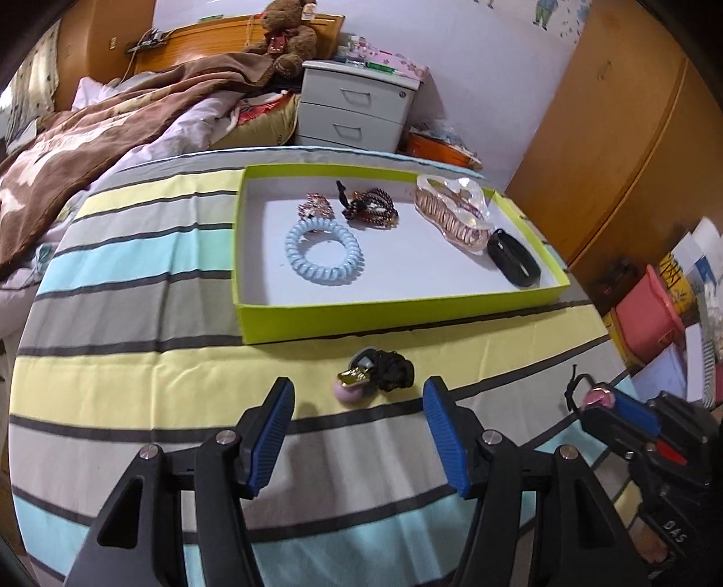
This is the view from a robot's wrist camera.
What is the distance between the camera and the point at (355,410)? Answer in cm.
Maybe 13.8 cm.
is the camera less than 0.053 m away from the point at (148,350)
Nope
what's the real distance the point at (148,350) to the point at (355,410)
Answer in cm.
approx 12.3 cm
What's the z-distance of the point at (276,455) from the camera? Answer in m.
I'd estimate 0.084 m.
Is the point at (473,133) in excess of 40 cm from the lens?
Yep
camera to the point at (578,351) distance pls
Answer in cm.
About 20.5 cm from the camera.
